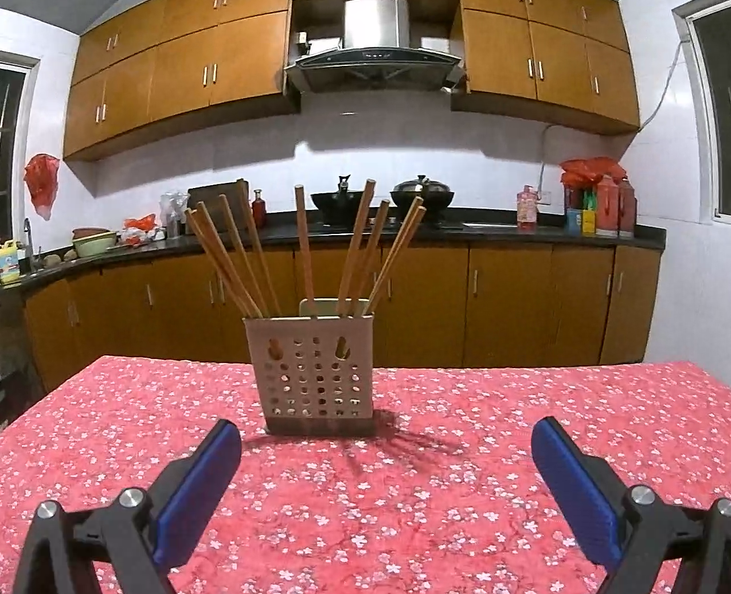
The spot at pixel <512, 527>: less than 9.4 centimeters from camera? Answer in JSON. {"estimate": false}
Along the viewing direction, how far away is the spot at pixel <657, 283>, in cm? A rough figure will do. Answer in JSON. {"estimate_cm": 147}
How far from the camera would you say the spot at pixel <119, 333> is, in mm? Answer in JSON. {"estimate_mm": 1603}
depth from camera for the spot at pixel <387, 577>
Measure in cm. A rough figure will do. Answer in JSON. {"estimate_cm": 20}
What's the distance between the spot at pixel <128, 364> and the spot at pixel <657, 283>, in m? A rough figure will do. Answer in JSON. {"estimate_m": 2.27}
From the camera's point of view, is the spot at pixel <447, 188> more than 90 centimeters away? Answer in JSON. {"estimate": true}
